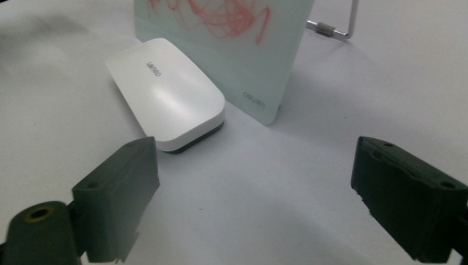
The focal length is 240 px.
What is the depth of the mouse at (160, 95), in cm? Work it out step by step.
True span ≈ 6.1 cm
Edge pixels: (132, 112), (202, 70)
Span in pixels = √((202 − 132)² + (112 − 70)²) = 82 px
Distance = focal length × true span / span in pixels = 240 × 6.1 / 82 = 17.9 cm
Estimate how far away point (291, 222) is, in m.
0.14
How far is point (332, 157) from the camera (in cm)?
16.2
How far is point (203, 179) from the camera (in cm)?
16.0
